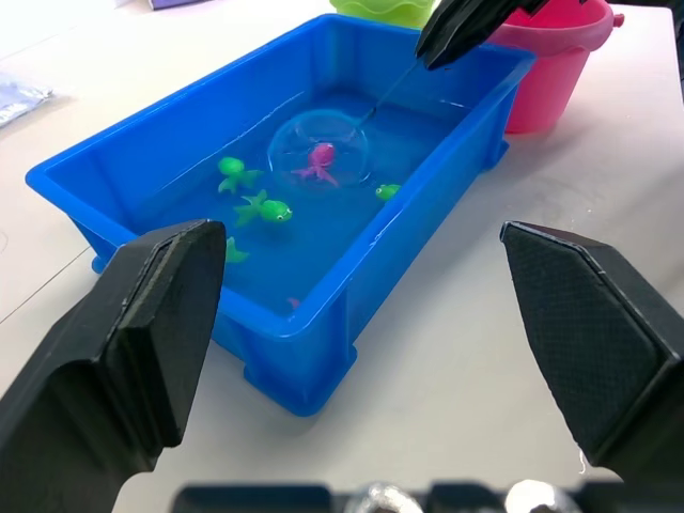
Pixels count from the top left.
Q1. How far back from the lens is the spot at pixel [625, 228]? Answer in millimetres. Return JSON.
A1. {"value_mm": 277}

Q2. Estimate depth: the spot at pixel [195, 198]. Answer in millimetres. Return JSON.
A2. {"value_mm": 292}

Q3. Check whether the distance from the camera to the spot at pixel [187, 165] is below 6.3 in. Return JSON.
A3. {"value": false}

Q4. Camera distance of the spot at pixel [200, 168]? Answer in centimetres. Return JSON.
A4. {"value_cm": 29.7}

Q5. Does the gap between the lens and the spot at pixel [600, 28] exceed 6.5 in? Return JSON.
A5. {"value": true}

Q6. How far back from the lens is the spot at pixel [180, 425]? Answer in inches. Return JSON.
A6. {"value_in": 2.7}

